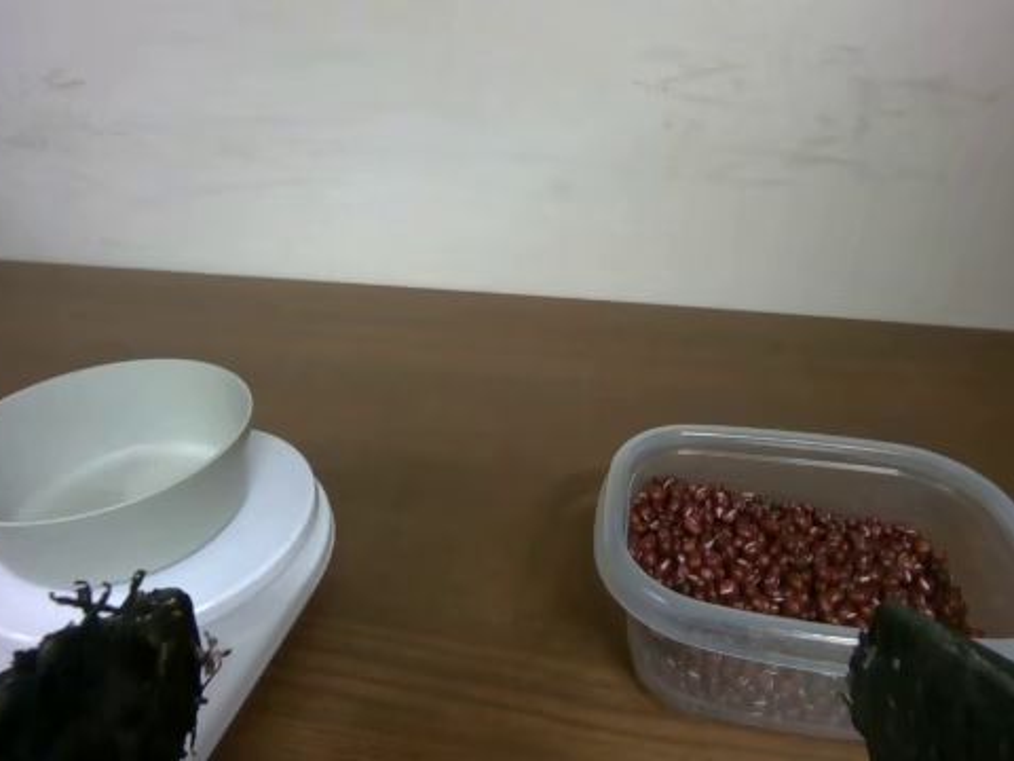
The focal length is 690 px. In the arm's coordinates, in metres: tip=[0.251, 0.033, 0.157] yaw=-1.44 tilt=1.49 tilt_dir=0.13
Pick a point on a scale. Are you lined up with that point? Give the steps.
Scale: at (250, 578)
Going straight down, the gripper lands: below the image
Error right in the image ≈ -0.118 m
Error up in the image ≈ 0.137 m
Image right, in the arm's axes = (cos(yaw), sin(yaw)) = (cos(-1.44), sin(-1.44)) = (0.130, -0.991)
Image up, in the arm's axes = (-sin(yaw), cos(yaw)) = (0.991, 0.130)
Move = error right * image right + error up * image up = -0.118 * (0.130, -0.991) + 0.137 * (0.991, 0.130) = (0.120, 0.135) m
New position = tip + move = (0.251, 0.033) + (0.120, 0.135) = (0.371, 0.168) m
Distance to move = sqrt(0.120^2 + 0.135^2) = 0.181 m
Lined up (within 0.02 m)? 0.181 >= 0.02, so no
